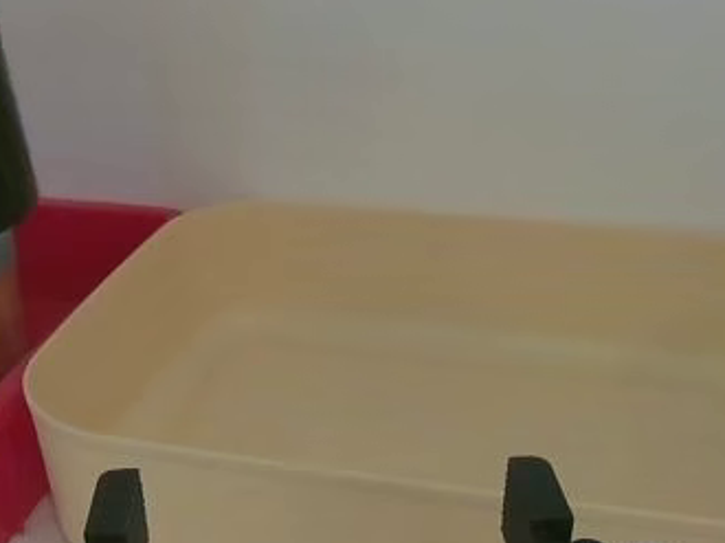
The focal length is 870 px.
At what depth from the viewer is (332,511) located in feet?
0.935

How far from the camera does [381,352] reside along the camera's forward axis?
1.660 feet

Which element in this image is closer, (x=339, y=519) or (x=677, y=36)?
(x=339, y=519)

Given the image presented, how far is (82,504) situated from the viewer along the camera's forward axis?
0.996 ft

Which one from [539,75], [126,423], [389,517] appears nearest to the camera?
[389,517]

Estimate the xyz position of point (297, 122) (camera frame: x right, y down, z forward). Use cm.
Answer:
(-3.9, -8.8, 51.4)

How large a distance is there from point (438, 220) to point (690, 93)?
0.485 ft

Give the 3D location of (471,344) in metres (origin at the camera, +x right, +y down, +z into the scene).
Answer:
(0.063, 0.043, 0.517)

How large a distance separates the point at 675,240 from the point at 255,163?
245 millimetres

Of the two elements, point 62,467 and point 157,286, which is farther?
point 157,286

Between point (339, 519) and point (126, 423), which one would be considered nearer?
point (339, 519)

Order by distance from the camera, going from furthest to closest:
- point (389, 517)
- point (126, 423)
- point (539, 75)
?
point (539, 75), point (126, 423), point (389, 517)

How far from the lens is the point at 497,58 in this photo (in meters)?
0.478

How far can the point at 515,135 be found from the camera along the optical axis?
0.495 metres

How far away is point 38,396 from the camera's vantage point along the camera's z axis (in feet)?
1.074

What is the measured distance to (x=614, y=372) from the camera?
0.496 m

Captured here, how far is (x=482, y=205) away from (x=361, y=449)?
171 millimetres

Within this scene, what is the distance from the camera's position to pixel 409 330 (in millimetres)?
523

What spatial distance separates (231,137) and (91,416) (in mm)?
212

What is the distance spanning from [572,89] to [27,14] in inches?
12.74

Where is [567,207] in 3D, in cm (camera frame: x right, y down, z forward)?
(11.7, -3.6, 50.9)

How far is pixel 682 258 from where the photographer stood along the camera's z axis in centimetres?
48.6

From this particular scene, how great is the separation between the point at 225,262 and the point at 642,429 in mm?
249
